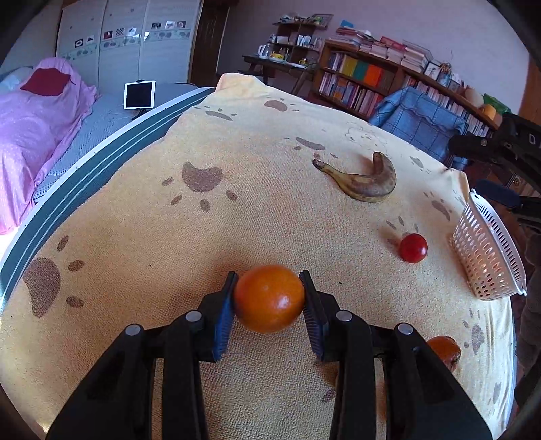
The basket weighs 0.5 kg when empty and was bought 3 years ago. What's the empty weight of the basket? 0.5 kg
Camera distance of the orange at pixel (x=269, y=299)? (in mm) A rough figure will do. I'd say 90 millimetres.
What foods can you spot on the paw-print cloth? A banana, orange round fruits and a small red one
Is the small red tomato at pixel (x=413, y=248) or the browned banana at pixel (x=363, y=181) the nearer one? The small red tomato, I think.
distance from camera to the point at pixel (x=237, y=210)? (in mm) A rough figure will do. About 169 millimetres from the camera.
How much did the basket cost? Can't tell from the photo
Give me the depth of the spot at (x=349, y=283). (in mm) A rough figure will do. Roughly 146 millimetres from the viewpoint.
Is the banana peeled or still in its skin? Still in its skin
